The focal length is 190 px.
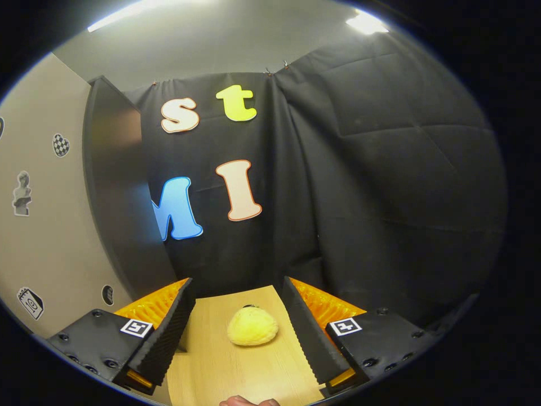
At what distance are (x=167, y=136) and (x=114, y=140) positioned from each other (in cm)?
45.3

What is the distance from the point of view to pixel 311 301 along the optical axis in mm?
103

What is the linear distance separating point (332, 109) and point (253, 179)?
509 millimetres

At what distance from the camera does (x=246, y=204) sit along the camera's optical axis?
816 mm

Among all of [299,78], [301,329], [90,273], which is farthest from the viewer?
[299,78]

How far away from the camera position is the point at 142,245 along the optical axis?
1.201ft

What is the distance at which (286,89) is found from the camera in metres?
0.783

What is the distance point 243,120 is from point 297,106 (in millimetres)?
283

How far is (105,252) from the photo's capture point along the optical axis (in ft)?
0.708

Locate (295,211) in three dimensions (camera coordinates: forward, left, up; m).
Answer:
(0.810, -0.114, -0.044)

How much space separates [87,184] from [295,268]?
882 mm

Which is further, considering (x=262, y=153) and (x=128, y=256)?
(x=262, y=153)

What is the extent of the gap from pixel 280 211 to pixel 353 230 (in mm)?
342

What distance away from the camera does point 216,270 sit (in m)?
0.768

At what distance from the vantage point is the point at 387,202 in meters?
0.545

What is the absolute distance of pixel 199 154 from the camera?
748mm

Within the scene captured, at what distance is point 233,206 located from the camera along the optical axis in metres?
0.799

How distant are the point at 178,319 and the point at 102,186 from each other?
12.73 inches

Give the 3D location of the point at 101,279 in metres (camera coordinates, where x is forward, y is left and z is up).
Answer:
(0.176, 0.279, -0.152)

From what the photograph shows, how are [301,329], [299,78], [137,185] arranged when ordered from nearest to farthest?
[301,329] < [137,185] < [299,78]

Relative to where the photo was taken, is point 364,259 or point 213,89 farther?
point 213,89

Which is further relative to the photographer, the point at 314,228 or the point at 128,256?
the point at 314,228

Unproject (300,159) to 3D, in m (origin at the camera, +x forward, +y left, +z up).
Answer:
(0.790, -0.138, 0.219)
